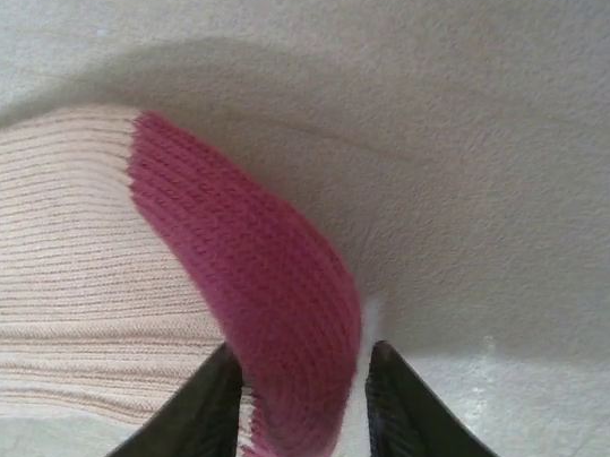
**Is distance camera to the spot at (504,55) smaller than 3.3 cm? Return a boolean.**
False

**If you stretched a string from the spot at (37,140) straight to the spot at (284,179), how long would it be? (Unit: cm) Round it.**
Approximately 5 cm.

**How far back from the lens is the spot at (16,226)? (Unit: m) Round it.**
Approximately 0.11 m.

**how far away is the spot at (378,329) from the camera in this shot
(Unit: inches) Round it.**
Approximately 4 in.

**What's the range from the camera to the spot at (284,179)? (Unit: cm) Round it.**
Approximately 9 cm.

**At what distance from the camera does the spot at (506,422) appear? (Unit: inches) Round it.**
Approximately 4 in.

